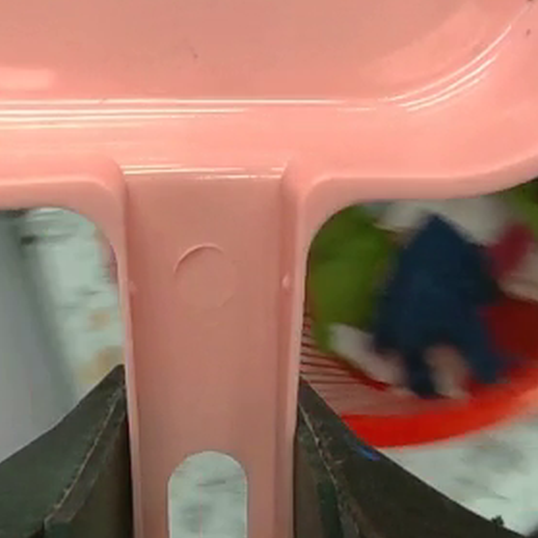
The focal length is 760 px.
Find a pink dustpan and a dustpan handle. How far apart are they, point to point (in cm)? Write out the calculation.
Pink dustpan: pixel (191, 39), depth: about 11.9 cm
Dustpan handle: pixel (209, 257), depth: about 10.8 cm
Offset in the image plane: about 3.5 cm
Depth offset = 11.9 - 10.8 = 1.1 cm
Distance = sqrt(offset in the image plane^2 + depth offset^2) = sqrt(3.5^2 + 1.1^2) = 3.7 cm
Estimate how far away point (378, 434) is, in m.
0.287
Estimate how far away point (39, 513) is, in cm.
7.9
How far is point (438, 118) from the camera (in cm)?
11.7
